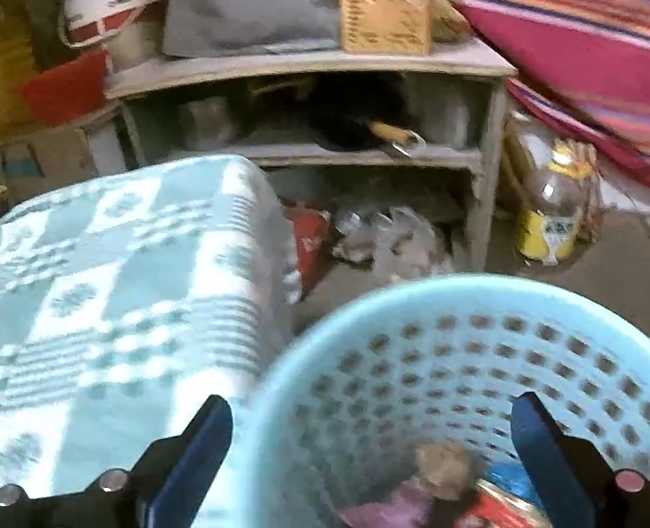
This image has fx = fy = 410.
- Of the surface at (128, 313) and the surface at (215, 27), which is a longer way from the camera?
(1) the surface at (215, 27)
(2) the surface at (128, 313)
- 1
- Of the surface at (341, 209) and the surface at (15, 285), which is a longer way from the camera?
(1) the surface at (15, 285)
(2) the surface at (341, 209)
- 2
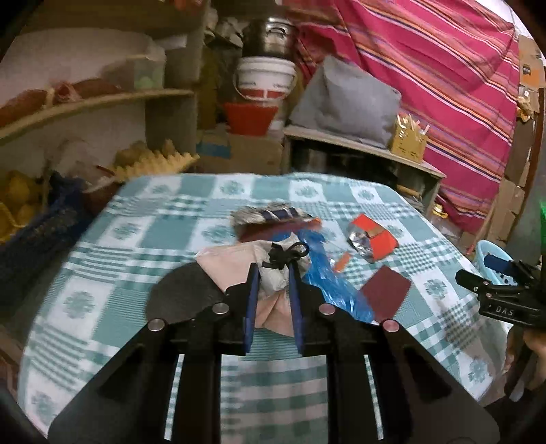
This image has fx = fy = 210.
- Of the surface at (392, 165) and the surface at (240, 186), which is a longer way from the camera?
(1) the surface at (392, 165)
(2) the surface at (240, 186)
- 1
- Of the surface at (304, 165) and the surface at (181, 167), which is a longer way from the camera?
(1) the surface at (181, 167)
(2) the surface at (304, 165)
- 2
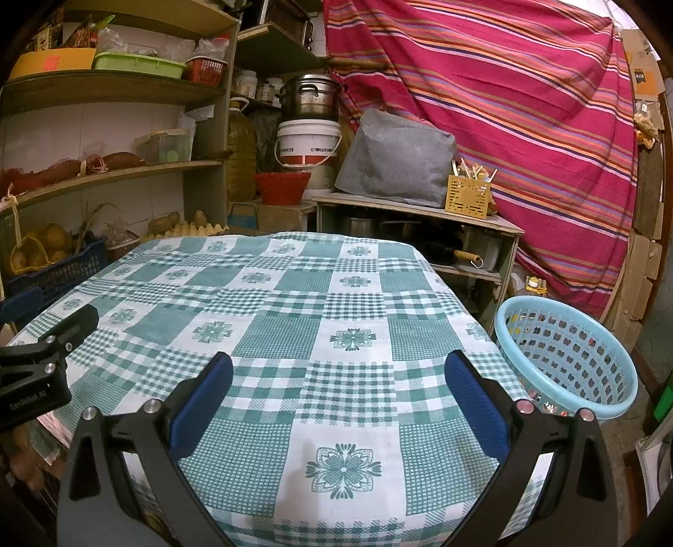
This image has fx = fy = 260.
- Of the surface at (303, 346) and the surface at (226, 232), which is a longer way from the camera?
(1) the surface at (226, 232)
(2) the surface at (303, 346)
- 1
- Of the surface at (363, 340) and the surface at (473, 102), which is a longer way from the camera?
(1) the surface at (473, 102)
(2) the surface at (363, 340)
- 1
